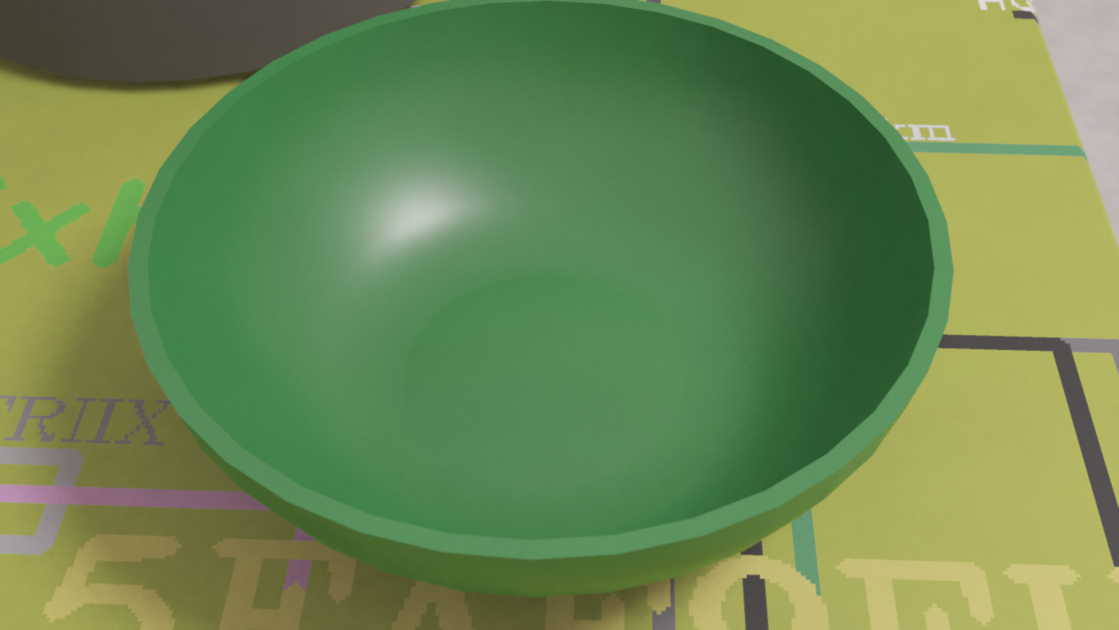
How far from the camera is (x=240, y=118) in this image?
0.245 metres

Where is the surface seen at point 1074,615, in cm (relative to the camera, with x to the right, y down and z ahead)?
(8.3, 4.8, 21.9)

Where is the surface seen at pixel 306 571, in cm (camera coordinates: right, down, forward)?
(-4.2, 4.2, 22.5)

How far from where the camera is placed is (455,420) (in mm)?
242

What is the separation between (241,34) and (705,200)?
0.378 ft

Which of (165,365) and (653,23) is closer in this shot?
(165,365)

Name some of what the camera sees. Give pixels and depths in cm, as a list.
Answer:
- bowl [540,290]: 26.5 cm

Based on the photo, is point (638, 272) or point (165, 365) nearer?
point (165, 365)

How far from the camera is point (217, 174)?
0.794 feet

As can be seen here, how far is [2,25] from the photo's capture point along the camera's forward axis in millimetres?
309

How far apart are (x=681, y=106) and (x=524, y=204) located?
3.7 centimetres

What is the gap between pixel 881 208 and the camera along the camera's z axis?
238mm

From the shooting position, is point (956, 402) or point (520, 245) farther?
point (520, 245)

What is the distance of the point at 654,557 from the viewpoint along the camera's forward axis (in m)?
0.181

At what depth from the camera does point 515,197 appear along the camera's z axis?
27.5cm

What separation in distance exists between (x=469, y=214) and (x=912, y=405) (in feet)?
0.307

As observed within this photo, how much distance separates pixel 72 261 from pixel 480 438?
0.098 m

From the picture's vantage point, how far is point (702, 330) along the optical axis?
257 millimetres
